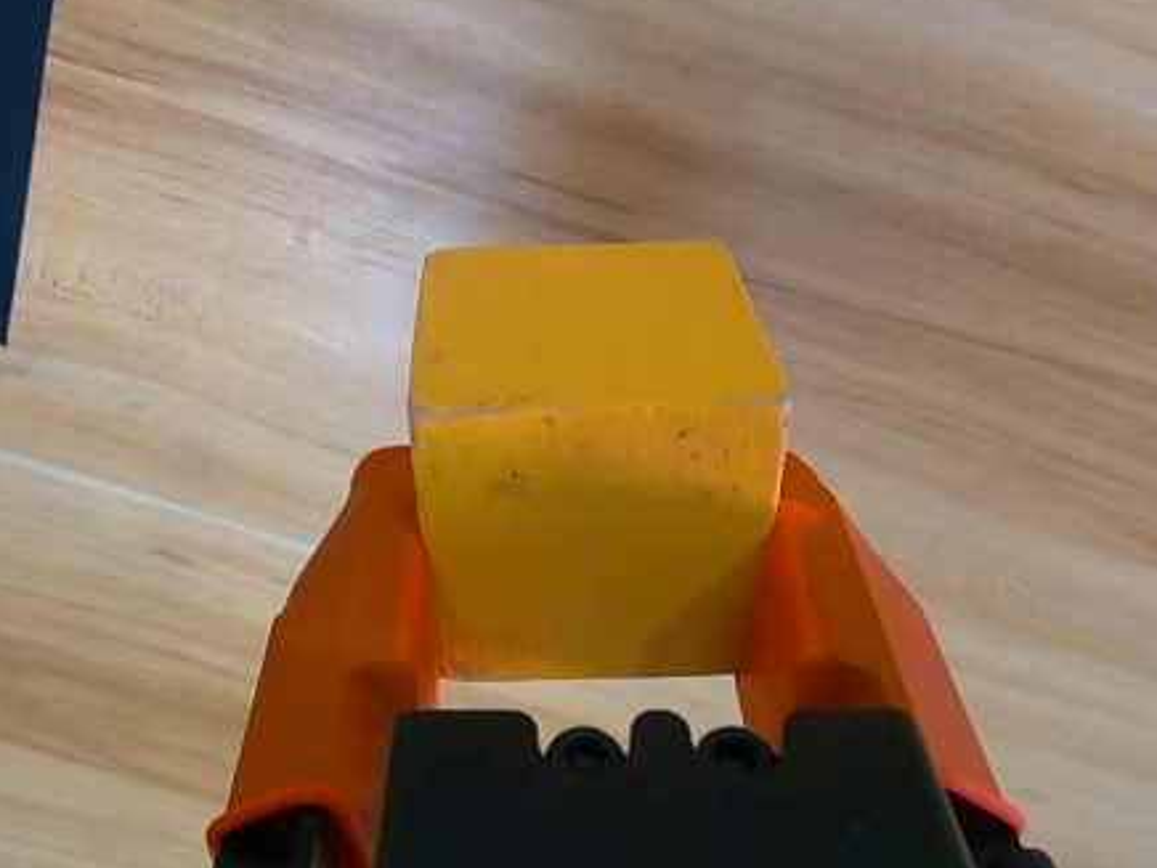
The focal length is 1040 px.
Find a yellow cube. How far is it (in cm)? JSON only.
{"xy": [598, 386], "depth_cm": 11.0}
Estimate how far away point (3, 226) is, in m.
0.228
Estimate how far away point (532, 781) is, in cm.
7.5
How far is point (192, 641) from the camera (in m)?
0.271
